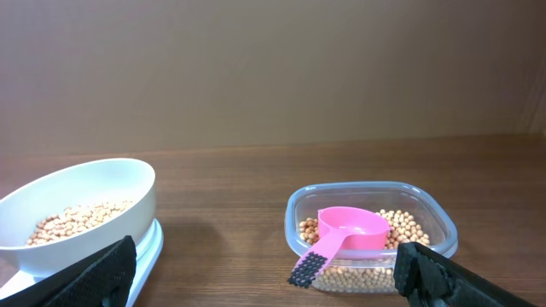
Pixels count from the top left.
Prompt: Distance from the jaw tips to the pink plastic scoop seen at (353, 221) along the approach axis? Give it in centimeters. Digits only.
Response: 19.1

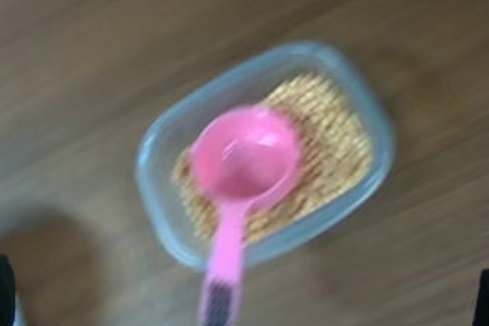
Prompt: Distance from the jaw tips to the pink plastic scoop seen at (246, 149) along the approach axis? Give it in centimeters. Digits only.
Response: 24.2

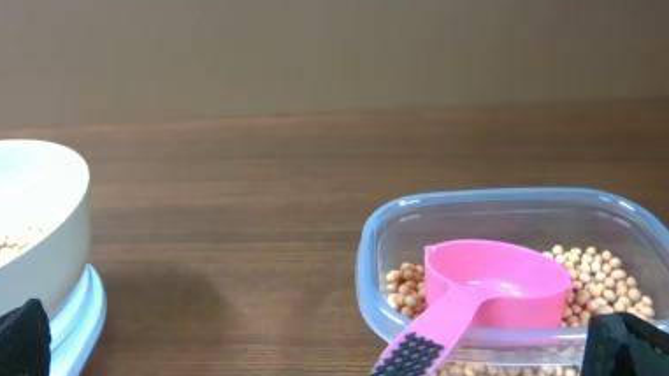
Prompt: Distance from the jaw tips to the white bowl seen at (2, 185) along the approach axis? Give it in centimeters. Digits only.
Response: 25.5

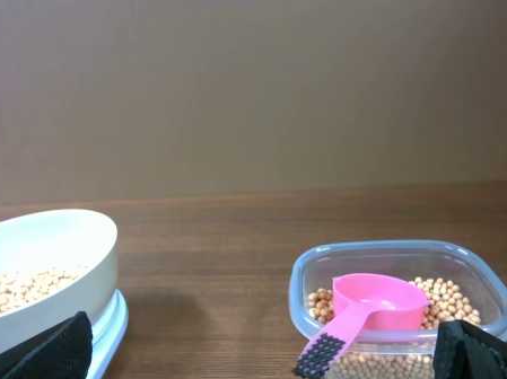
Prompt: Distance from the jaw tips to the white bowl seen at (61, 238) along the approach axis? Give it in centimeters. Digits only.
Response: 25.5

